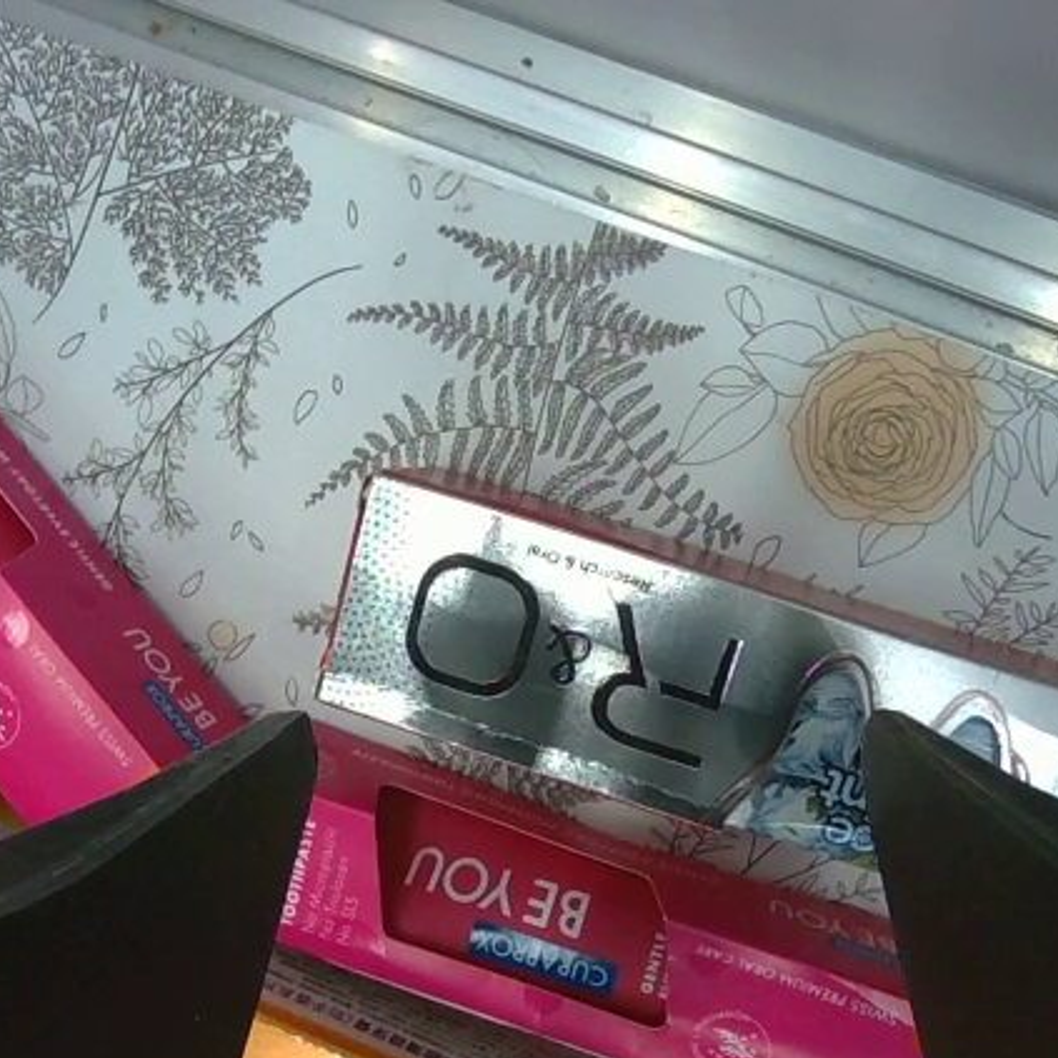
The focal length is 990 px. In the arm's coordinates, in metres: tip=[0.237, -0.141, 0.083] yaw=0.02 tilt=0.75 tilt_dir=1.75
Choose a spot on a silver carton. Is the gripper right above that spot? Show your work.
Silver carton: pixel (619, 661)
Going straight down, the gripper lands at: (613, 689)
Gap right in the image ≈ 0.001 m
Gap up in the image ≈ 0.006 m
Image right, in the arm's axes = (cos(yaw), sin(yaw)) = (cos(0.02), sin(0.02)) = (1.000, 0.020)
Image up, in the arm's axes = (-sin(yaw), cos(yaw)) = (-0.020, 1.000)
Move = gap right * image right + gap up * image up = 0.001 * (1.000, 0.020) + 0.006 * (-0.020, 1.000) = (0.001, 0.006) m
New position = tip + move = (0.237, -0.141) + (0.001, 0.006) = (0.238, -0.135) m
Distance to move = sqrt(0.001^2 + 0.006^2) = 0.006 m
Lined up (within 0.02 m)? 0.006 < 0.02, so yes
